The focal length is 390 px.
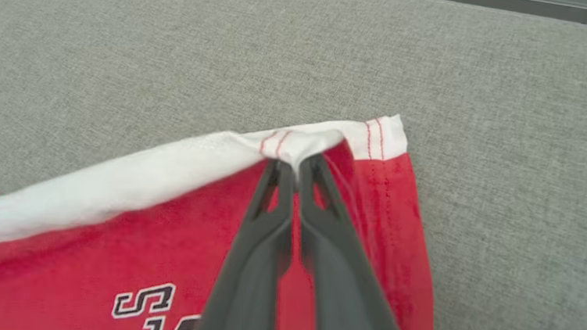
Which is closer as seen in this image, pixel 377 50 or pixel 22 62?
pixel 377 50

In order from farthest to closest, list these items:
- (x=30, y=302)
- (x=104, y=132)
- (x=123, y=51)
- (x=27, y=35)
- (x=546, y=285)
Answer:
(x=27, y=35) → (x=123, y=51) → (x=104, y=132) → (x=30, y=302) → (x=546, y=285)

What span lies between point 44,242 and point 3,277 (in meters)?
0.028

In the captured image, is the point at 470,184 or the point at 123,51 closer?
the point at 470,184

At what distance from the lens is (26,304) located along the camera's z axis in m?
0.184

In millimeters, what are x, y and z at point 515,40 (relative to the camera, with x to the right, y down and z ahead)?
(105, -59, 180)

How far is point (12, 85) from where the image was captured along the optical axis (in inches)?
9.81

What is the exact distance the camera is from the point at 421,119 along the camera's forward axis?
0.604 feet

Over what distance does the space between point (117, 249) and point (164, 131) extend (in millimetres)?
64

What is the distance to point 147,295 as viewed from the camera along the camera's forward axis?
0.562 ft

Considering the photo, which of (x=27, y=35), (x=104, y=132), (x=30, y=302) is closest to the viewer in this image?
(x=30, y=302)

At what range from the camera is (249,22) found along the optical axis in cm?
23.2

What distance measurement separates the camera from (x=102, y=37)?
25.0 cm

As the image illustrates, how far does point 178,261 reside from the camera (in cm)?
17.6

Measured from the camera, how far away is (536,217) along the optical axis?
158 mm

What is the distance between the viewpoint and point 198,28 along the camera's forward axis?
0.777 feet

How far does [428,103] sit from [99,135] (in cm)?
17.8

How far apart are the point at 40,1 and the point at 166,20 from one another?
12.6cm

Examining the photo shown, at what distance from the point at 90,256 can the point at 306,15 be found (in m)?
0.173

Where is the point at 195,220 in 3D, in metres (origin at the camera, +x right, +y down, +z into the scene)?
(-0.045, 0.026, 0.181)

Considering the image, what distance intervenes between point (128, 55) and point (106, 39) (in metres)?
0.027

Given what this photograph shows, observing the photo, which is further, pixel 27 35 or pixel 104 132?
pixel 27 35

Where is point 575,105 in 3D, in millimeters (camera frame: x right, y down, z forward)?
(127, -27, 174)
